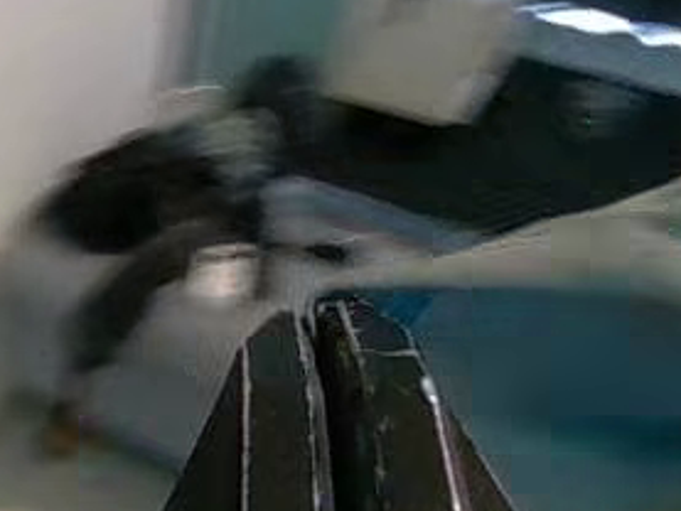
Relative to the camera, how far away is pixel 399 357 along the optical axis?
0.091m

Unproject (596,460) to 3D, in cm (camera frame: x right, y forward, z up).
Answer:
(2.9, 12.0, -2.4)

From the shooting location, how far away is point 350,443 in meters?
0.081

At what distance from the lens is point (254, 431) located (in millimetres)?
82

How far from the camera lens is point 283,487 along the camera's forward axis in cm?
7.7

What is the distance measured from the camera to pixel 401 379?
87mm

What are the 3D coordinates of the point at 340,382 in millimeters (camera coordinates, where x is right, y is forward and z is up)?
(0, 88, -11)

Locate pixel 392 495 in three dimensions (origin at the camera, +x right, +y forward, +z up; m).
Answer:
(0.004, 0.076, -0.018)

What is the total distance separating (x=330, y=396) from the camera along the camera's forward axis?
87mm

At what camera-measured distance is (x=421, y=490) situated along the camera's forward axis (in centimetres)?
7.7

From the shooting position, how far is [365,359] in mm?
90

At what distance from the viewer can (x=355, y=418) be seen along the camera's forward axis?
8.3cm
